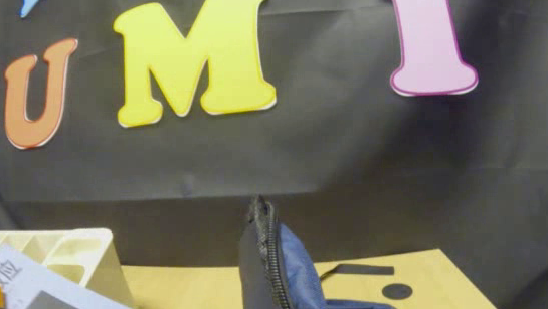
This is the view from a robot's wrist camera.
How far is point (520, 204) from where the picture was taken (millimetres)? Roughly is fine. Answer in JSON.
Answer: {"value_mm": 509}
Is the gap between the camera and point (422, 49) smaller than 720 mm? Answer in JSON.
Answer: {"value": true}
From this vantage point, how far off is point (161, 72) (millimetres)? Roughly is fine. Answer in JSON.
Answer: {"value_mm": 636}
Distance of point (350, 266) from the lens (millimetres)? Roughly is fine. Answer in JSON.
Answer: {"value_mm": 604}
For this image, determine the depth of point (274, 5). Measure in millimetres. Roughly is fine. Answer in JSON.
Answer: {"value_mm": 596}
